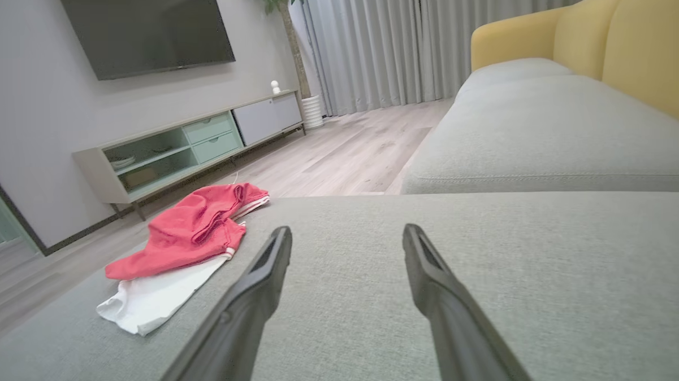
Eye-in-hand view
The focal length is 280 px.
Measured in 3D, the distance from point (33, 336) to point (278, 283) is 0.46 meters.
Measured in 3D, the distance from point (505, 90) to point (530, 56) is 1.57 meters.
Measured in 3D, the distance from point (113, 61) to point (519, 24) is 2.89 meters.
